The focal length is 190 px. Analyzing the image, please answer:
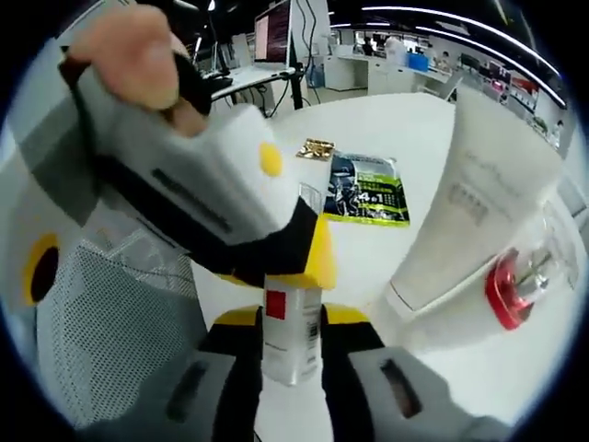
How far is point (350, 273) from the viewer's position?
19.4cm

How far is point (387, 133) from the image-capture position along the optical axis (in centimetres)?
37.8

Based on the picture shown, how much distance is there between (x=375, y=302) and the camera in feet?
0.553

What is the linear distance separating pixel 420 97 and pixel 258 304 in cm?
99.9

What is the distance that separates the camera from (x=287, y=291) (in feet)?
0.308

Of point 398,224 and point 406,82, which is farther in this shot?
point 406,82

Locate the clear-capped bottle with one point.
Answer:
(525, 280)

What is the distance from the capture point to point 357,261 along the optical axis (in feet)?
0.661

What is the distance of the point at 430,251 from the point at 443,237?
1.5 cm

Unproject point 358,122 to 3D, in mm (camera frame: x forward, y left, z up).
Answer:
(423, -165, 243)

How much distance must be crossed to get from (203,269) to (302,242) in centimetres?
20.1

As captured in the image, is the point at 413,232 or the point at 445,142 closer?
the point at 413,232

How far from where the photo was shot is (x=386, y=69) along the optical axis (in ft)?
5.959

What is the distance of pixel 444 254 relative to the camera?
0.083 m

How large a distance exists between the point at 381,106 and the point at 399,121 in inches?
5.10

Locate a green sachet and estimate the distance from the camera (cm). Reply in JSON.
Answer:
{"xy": [368, 199], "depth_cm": 25.3}

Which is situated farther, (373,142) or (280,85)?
(280,85)

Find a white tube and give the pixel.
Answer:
(469, 212)

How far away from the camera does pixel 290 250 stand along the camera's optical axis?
6.3 centimetres

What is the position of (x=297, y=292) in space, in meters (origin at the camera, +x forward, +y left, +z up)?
(0.092, -0.002, -0.036)
